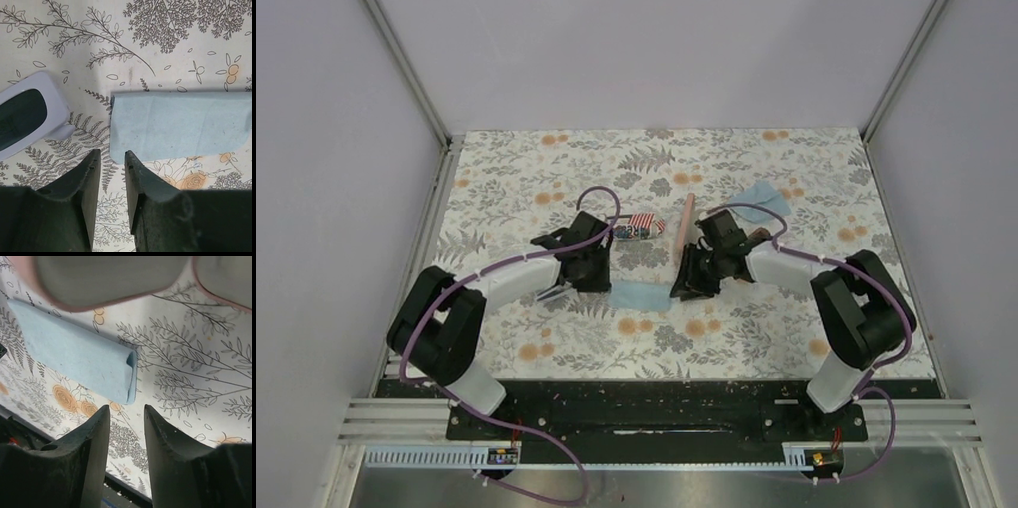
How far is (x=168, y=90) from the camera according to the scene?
6.65 inches

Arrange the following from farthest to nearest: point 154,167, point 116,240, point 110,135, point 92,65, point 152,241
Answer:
1. point 116,240
2. point 154,167
3. point 110,135
4. point 92,65
5. point 152,241

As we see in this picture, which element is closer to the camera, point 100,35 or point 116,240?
point 100,35

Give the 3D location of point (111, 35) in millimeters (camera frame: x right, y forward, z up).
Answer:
(-10, 140, 62)

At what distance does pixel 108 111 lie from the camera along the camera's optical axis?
162 millimetres

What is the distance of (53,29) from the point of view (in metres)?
0.128

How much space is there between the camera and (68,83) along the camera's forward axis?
0.475ft

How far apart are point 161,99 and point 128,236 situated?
0.164 metres

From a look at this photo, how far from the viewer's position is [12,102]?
12.9 cm

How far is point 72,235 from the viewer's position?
2.46 inches

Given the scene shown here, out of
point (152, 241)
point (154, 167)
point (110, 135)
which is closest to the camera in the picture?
point (152, 241)

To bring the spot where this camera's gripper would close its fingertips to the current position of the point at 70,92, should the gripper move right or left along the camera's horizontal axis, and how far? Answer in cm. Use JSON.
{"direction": "left", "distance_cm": 3.0}

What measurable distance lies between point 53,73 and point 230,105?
0.156m

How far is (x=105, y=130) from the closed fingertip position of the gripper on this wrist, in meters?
0.027

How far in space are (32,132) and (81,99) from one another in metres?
0.047

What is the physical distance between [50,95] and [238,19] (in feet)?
0.494

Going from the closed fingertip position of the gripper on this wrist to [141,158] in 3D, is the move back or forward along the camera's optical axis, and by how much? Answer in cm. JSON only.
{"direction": "forward", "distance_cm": 4.1}

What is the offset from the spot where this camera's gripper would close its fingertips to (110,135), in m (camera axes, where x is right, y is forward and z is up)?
(-0.002, 0.023, 0.013)

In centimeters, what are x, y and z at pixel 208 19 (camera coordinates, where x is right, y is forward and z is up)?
(6.0, 15.3, 7.9)

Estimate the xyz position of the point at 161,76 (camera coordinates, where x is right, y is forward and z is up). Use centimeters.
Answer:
(2.7, 16.2, 3.9)

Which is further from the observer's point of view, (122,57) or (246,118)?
(246,118)

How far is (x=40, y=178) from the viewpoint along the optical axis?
170mm

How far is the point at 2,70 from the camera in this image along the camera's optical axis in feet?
0.425

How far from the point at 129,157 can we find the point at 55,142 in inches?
2.66

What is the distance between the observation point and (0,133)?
0.129 meters

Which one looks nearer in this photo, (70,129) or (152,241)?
(152,241)

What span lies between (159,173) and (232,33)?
13.5cm
